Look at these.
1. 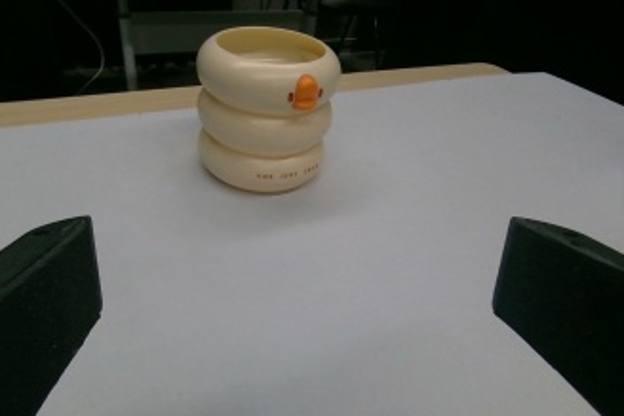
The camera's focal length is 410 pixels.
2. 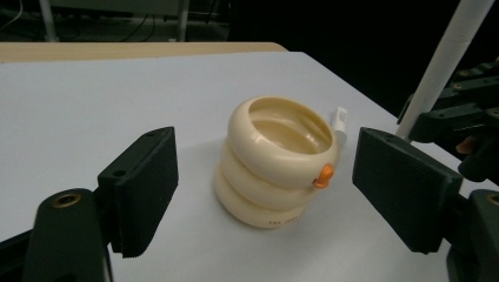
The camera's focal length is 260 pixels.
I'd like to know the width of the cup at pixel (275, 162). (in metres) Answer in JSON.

{"result_m": 0.097}

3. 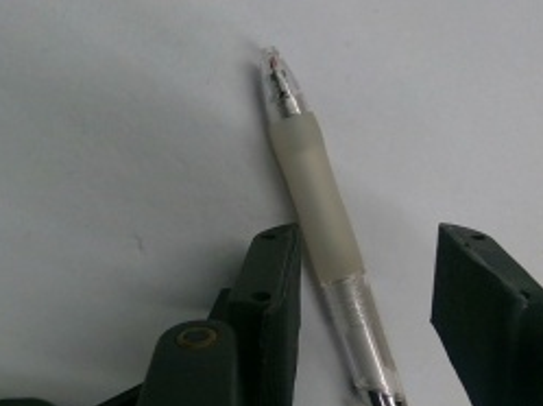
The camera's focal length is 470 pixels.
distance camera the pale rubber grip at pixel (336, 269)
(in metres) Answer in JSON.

{"result_m": 0.113}

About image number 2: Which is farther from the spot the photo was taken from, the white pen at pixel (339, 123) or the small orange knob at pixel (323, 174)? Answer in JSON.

{"result": "white pen"}

